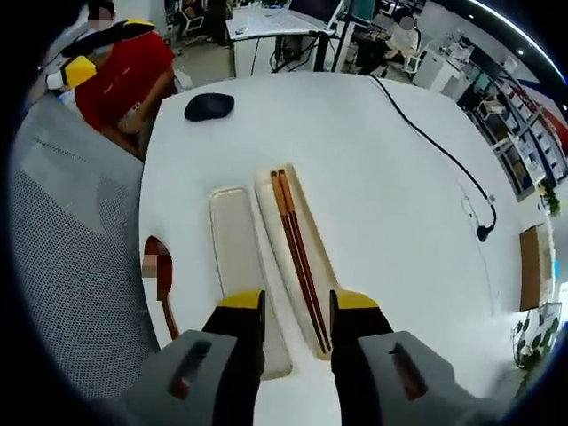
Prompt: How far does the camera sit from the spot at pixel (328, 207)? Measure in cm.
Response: 24.6 centimetres

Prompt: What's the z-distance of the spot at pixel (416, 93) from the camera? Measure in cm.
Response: 47.6 centimetres

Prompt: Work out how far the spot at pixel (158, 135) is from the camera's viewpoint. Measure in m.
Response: 0.275 metres

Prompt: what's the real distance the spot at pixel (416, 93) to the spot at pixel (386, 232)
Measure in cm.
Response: 60.1 centimetres

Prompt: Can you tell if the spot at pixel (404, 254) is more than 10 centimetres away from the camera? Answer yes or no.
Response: yes

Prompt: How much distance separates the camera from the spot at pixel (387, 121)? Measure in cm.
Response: 35.0 centimetres

